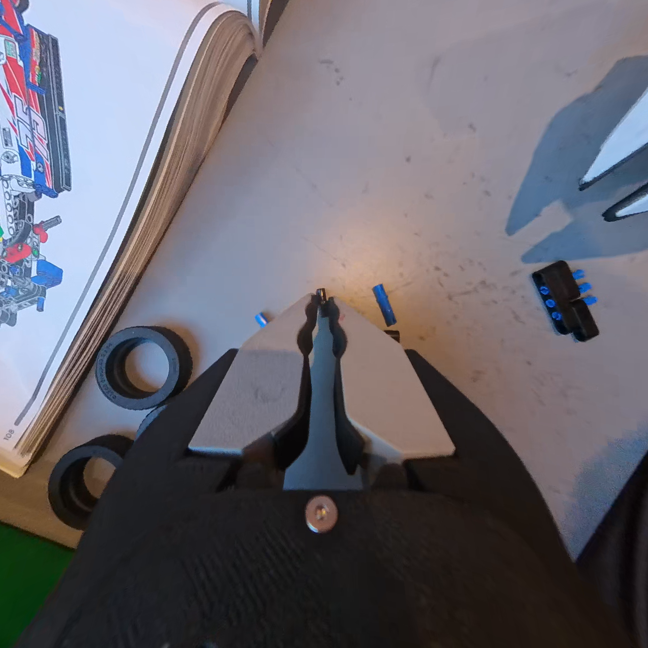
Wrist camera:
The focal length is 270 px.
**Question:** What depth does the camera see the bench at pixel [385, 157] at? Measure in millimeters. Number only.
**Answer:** 158

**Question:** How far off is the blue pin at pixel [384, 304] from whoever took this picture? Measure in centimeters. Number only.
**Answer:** 15.3

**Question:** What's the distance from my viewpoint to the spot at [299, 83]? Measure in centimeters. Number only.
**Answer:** 15.7

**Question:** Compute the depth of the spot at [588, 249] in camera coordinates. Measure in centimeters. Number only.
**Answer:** 16.1

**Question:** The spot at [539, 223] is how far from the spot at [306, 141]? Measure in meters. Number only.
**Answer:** 0.145

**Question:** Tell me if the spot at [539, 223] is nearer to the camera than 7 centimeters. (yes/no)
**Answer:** no

